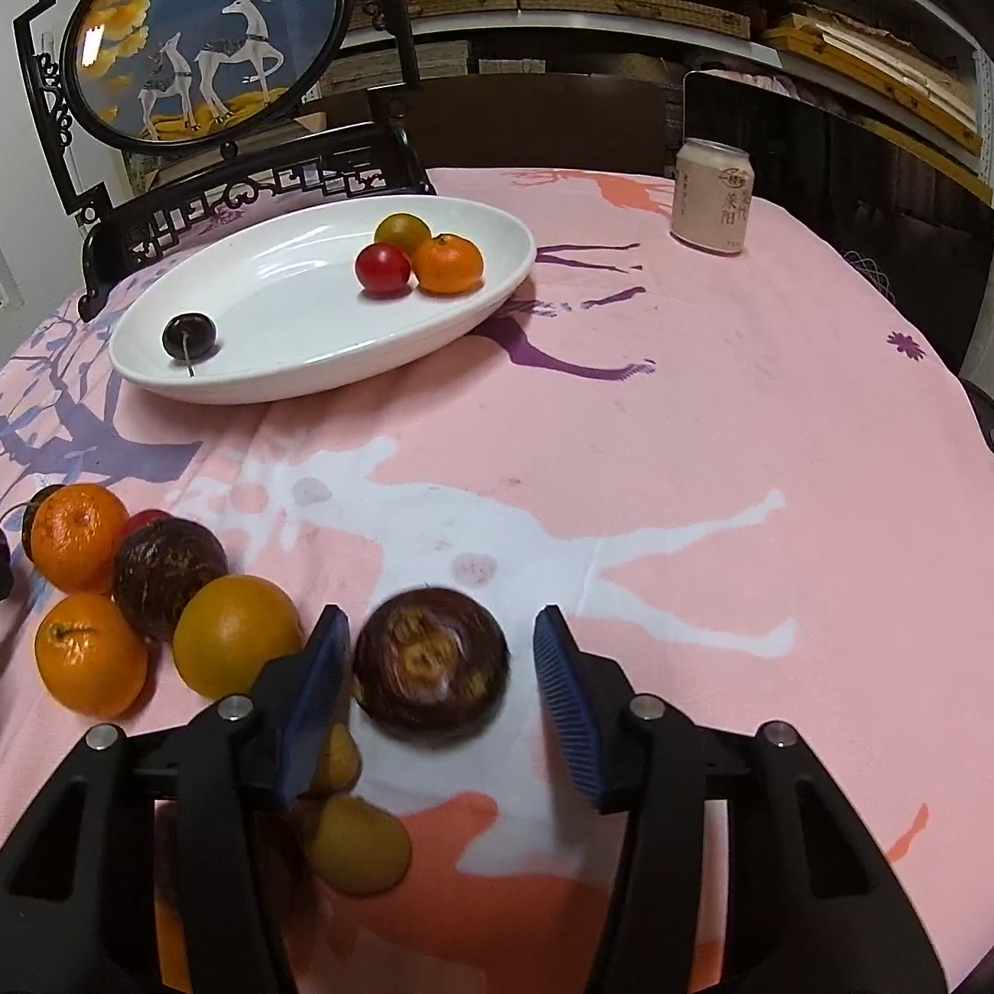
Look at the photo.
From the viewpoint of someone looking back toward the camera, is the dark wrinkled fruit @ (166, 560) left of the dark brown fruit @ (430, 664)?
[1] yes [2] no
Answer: 2
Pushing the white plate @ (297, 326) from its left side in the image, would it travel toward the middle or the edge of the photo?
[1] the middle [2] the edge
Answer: 1
